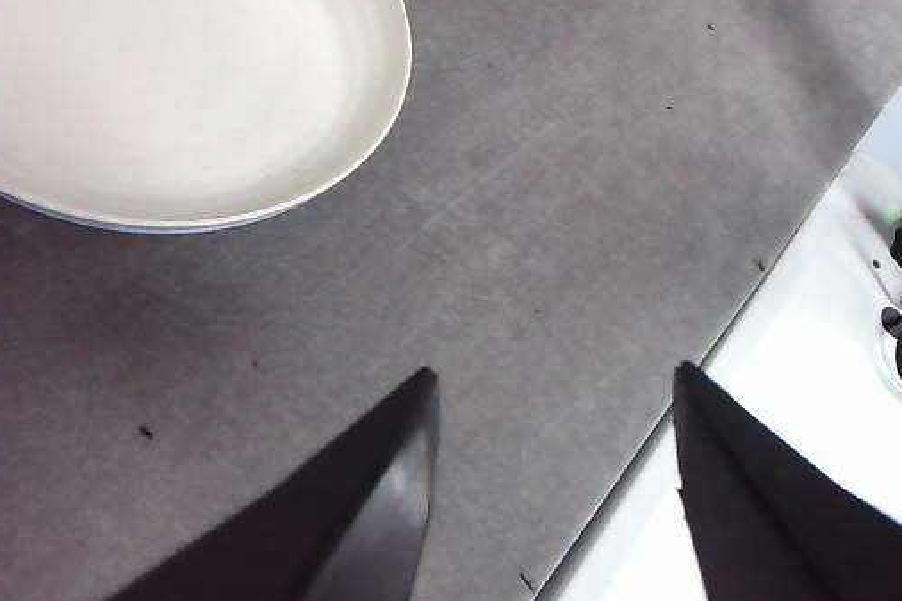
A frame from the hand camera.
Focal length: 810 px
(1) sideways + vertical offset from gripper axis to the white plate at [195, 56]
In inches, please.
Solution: Left by 6in, then up by 0in
